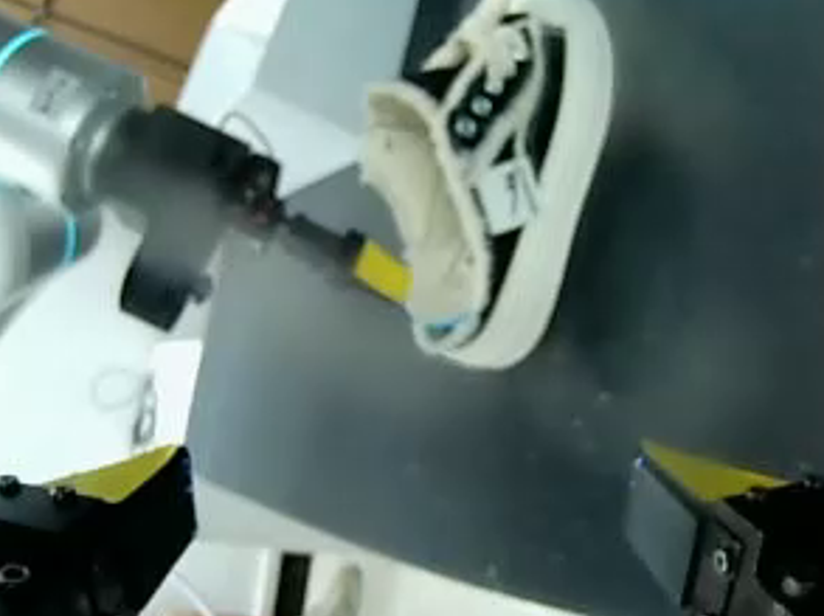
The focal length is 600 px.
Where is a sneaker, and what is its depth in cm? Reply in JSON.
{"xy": [479, 158], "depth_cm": 31.3}
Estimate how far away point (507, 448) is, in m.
0.32
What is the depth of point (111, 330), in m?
1.48
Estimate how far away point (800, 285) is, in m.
0.22
